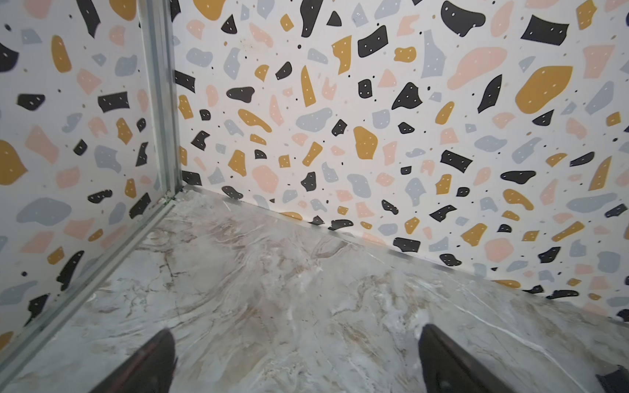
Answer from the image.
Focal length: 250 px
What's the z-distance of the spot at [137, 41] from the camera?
About 35.8 centimeters.
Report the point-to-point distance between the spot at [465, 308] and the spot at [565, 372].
About 15.6 centimeters.
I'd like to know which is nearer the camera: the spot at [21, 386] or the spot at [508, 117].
The spot at [21, 386].
